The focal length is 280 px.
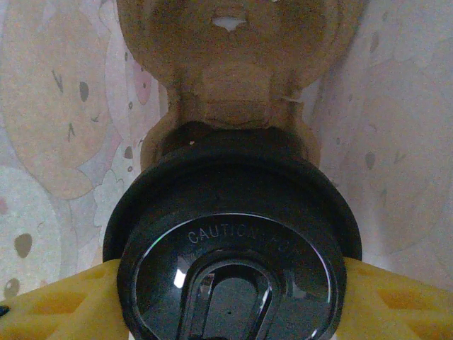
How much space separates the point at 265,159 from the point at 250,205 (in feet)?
0.055

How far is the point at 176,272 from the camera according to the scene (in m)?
0.071

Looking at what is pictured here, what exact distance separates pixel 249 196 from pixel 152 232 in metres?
0.026

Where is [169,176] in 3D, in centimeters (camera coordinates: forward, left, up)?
(7.9, 1.7, -0.2)

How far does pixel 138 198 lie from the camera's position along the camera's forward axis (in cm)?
8.0

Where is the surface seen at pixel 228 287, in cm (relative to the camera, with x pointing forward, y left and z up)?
(7.0, 0.0, -3.0)

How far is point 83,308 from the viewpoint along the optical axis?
6.5 cm

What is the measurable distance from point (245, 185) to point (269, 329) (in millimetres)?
40

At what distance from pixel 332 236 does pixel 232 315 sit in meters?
0.034

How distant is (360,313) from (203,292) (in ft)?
0.139

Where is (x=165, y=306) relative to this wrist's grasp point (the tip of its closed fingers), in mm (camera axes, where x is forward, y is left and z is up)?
(-20, 18, -1)

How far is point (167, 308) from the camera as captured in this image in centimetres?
7.4

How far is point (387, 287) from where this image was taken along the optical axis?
7.1cm

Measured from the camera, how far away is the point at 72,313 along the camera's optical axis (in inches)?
2.44

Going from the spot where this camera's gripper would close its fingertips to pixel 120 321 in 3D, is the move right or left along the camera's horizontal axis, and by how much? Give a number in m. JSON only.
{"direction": "left", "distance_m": 0.034}

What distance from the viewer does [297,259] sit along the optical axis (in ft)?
0.229

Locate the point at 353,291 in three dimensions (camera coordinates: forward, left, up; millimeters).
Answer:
(75, -35, -33)

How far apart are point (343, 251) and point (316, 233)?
2.6 centimetres

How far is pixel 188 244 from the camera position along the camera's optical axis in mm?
69

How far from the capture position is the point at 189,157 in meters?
0.078

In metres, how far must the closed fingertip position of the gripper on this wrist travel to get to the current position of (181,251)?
0.030
